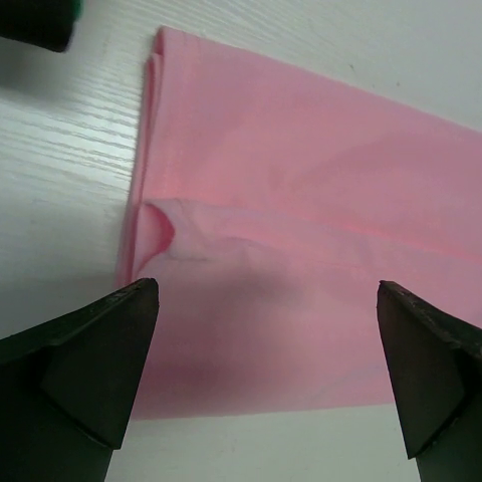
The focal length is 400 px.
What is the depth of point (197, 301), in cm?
21.6
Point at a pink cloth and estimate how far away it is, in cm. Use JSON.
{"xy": [292, 188], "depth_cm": 23.3}
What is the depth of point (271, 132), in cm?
22.3
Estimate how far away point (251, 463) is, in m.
0.244
